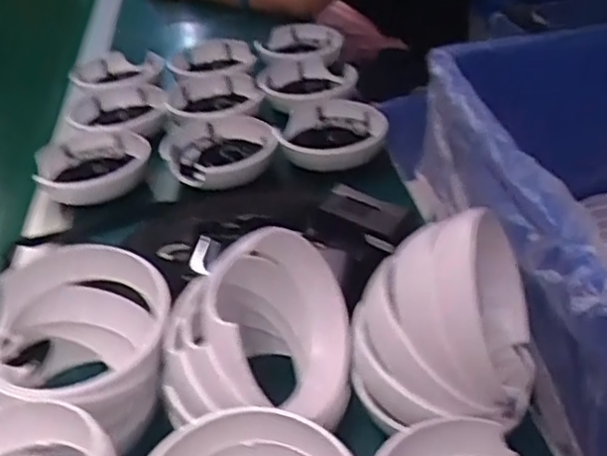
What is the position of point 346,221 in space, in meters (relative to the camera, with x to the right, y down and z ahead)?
(0.034, -0.005, 0.510)

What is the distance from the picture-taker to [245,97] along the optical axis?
2.717ft

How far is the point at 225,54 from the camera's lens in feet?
3.051

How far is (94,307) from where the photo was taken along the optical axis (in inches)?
18.25

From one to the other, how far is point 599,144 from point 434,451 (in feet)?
1.722

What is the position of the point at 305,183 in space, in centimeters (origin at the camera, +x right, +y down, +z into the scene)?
(0.3, -4.6, 67.8)

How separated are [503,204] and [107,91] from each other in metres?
0.572

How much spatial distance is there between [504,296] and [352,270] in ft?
0.449

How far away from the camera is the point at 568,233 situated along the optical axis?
39.9cm

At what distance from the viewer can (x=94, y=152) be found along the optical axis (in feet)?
2.373

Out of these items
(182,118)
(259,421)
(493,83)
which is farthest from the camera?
(182,118)

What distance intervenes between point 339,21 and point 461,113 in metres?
0.997

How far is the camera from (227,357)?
0.351 metres

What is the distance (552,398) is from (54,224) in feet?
1.613

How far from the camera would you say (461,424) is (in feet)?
1.221

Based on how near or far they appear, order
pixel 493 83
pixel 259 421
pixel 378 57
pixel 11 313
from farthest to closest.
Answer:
pixel 378 57
pixel 493 83
pixel 11 313
pixel 259 421

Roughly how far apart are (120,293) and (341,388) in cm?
17.1

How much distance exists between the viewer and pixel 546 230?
40.5 centimetres

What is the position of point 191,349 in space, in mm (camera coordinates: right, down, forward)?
(-64, 69, 369)

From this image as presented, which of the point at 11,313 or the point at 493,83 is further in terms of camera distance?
the point at 493,83

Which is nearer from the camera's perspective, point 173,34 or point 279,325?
point 279,325

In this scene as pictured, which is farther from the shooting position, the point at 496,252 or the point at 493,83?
the point at 493,83

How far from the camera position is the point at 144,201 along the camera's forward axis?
667mm
